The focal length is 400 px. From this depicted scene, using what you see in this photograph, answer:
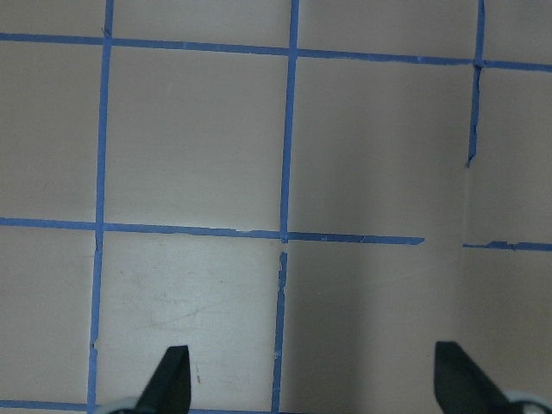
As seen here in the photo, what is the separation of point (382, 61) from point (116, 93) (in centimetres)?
34.9

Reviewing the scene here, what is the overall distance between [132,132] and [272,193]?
19.8cm

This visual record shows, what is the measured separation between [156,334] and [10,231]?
0.231 meters

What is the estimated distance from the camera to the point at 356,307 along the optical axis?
529 mm

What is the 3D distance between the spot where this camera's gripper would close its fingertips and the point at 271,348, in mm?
389

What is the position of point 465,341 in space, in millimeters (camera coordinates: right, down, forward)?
(250, 177, 534)

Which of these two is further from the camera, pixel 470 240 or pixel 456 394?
pixel 470 240

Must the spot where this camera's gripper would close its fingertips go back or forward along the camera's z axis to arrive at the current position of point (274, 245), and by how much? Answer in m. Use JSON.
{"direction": "forward", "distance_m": 0.365}

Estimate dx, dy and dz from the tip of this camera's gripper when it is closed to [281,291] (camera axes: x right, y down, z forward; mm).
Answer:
(-8, 52, 366)

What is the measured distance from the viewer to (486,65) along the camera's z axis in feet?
1.729

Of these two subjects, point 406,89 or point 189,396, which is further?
point 406,89

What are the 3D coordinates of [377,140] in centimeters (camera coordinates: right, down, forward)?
(13.0, -9.0, 52.6)

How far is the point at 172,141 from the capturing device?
20.45 inches

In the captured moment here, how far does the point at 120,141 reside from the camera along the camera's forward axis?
1.700ft

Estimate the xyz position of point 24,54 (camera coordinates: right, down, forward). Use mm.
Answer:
(-327, -199, 513)

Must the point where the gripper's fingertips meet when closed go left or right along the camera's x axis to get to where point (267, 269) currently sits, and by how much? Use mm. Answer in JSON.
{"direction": "left", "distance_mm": 26}

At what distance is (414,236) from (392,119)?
0.516 ft

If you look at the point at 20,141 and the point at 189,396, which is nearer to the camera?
the point at 189,396

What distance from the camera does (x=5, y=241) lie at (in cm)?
51.7

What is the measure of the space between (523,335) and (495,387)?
0.514m

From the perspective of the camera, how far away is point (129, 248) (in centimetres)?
52.1

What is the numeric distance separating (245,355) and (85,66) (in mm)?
429

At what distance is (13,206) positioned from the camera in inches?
20.33

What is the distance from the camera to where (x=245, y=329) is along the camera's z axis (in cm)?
52.6

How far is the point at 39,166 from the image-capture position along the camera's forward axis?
516mm
